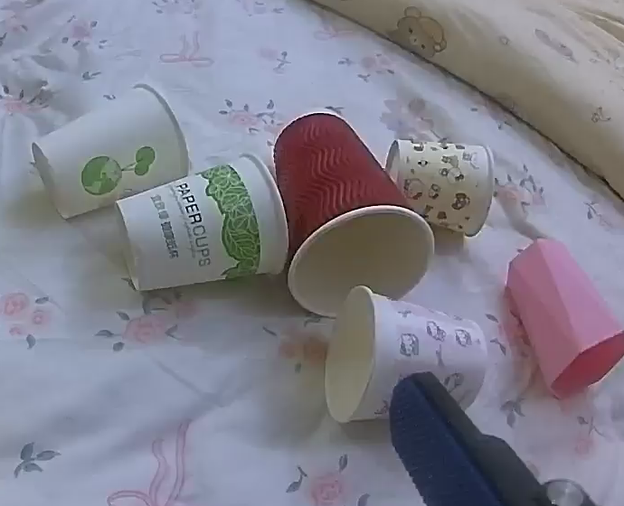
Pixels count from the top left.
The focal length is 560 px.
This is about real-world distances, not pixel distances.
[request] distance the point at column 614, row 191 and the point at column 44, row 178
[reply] About 52.7 centimetres
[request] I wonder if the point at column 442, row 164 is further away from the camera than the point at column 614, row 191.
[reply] Nope
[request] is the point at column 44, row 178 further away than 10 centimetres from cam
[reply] Yep
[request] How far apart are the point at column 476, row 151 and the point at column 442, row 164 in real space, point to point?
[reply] About 3.3 centimetres
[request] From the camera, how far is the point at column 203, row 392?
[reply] About 28.5 centimetres
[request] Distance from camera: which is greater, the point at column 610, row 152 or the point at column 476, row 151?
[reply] The point at column 610, row 152
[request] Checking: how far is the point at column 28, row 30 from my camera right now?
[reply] About 43.6 centimetres
